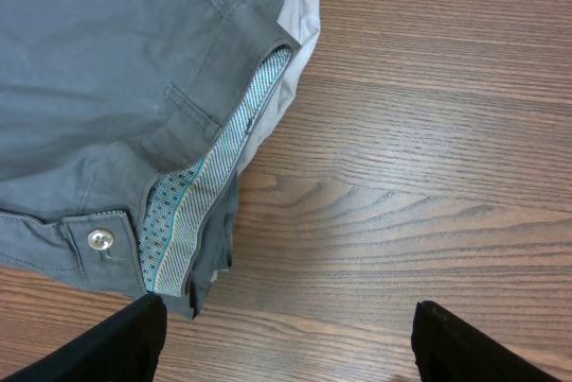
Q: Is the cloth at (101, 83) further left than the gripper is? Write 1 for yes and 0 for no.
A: 1
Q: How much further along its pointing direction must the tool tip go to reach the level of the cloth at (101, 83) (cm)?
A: It's 16 centimetres.
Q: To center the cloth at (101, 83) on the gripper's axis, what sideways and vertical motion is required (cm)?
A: It's 12 centimetres left and 4 centimetres up.
